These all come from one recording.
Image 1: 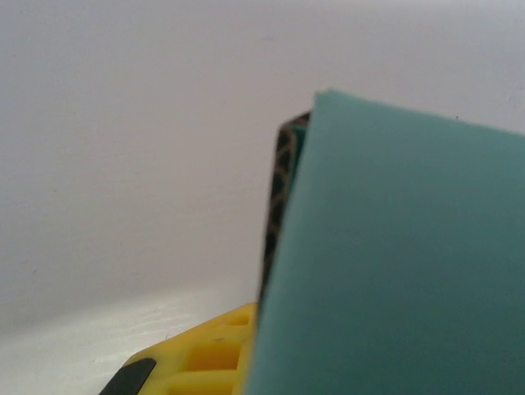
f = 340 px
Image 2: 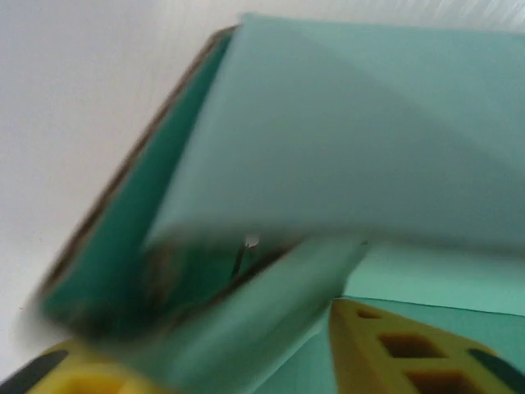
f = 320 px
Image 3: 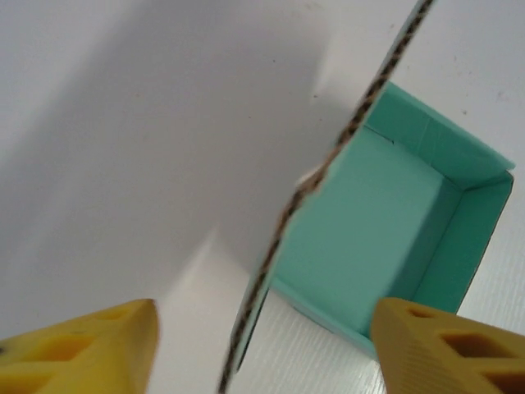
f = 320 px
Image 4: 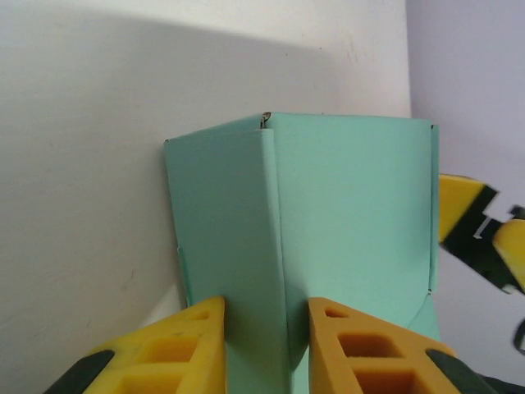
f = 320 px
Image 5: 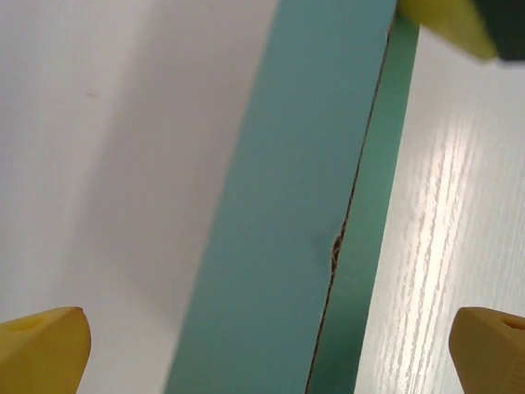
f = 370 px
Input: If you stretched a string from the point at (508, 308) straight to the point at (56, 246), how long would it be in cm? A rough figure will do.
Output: 26
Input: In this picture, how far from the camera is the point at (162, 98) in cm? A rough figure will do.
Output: 21
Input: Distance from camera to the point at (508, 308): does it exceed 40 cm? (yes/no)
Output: No.
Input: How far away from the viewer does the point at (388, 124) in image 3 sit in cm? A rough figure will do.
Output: 24
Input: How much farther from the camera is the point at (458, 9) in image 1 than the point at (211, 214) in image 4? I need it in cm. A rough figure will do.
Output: 12
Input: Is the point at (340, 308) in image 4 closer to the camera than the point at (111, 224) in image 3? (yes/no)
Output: Yes.
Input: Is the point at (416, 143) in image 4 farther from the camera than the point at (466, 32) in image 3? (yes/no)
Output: No.
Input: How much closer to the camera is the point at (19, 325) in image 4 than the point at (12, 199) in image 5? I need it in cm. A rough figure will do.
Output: 14
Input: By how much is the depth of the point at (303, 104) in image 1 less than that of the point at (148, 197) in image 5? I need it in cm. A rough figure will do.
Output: 5
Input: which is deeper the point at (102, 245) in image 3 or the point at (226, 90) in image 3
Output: point at (226, 90) in image 3
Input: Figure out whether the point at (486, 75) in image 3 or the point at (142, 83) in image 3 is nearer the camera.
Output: point at (142, 83) in image 3
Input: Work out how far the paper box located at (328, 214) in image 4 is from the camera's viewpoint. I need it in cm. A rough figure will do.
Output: 10
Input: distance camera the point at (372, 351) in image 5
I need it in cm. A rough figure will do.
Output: 21
